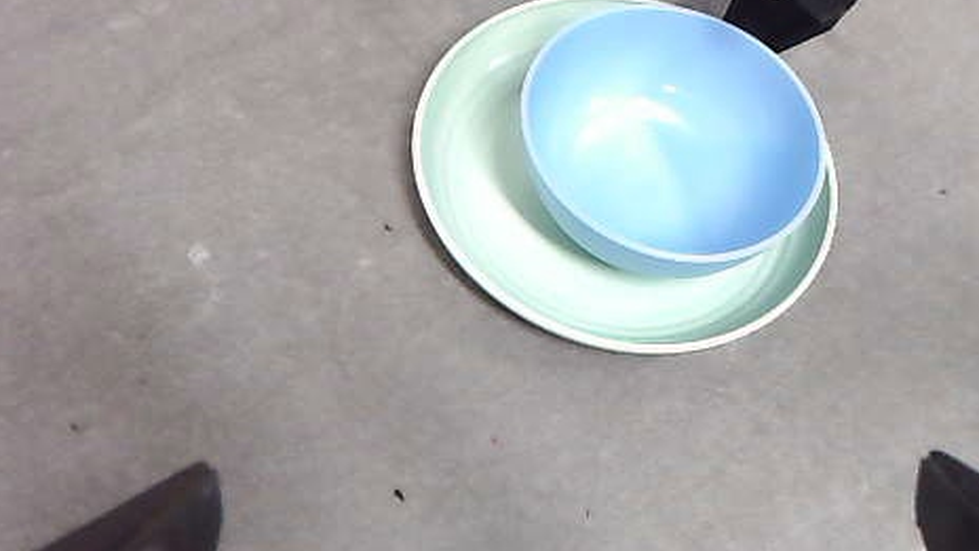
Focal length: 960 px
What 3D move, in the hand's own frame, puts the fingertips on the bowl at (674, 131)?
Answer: Right by 4.9 cm, down by 3.8 cm, forward by 36.1 cm.
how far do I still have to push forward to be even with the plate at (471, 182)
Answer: ~31.9 cm.
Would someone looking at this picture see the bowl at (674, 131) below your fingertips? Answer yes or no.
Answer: No.
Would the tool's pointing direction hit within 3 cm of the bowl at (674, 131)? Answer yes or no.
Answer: No.
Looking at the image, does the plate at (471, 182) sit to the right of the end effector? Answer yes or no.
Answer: No.
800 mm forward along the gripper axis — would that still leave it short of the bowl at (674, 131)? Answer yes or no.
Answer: No.
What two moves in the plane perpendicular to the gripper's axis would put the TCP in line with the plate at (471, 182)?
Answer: Left by 4.8 cm, down by 5.2 cm.
